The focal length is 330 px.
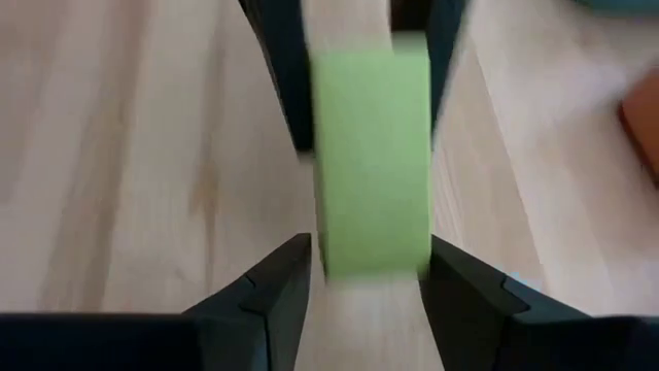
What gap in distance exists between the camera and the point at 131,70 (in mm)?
194

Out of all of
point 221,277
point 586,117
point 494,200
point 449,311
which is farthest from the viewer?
point 586,117

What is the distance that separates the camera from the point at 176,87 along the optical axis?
196mm

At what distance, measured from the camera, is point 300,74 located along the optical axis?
0.286 ft

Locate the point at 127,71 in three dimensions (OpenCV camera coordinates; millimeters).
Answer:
(-120, -68, 194)

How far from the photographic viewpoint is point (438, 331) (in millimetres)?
87

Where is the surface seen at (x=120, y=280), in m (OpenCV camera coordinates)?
(-0.097, 0.043, 0.153)

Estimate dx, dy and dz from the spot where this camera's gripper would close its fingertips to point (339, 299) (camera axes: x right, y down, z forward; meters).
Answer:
(-0.007, 0.038, 0.059)

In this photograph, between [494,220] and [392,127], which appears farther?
[494,220]

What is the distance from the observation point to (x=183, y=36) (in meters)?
0.210

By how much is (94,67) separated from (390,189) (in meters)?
0.198

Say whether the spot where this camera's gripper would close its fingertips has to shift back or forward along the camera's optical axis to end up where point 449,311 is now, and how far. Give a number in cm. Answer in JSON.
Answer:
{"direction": "back", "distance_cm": 2.9}

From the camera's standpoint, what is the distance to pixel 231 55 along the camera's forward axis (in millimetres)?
211

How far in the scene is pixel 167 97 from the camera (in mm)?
192

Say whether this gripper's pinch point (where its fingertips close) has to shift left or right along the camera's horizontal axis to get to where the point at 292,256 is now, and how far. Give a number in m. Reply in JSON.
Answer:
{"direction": "left", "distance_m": 0.020}

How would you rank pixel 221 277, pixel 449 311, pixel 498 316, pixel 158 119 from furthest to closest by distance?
pixel 158 119
pixel 221 277
pixel 449 311
pixel 498 316

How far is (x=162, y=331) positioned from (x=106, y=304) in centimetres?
14.4

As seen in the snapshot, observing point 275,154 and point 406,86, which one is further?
point 275,154

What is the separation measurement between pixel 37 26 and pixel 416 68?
0.234 meters

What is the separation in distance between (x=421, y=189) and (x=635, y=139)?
0.266 meters

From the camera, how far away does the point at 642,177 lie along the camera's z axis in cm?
23.7

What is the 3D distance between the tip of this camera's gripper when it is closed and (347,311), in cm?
7.2

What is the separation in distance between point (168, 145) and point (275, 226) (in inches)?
2.91

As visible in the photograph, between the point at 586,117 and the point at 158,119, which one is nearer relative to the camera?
the point at 158,119

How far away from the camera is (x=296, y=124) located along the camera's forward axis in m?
0.091

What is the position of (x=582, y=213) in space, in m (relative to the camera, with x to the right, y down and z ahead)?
(0.163, 0.017, 0.215)

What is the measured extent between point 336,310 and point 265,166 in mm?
86
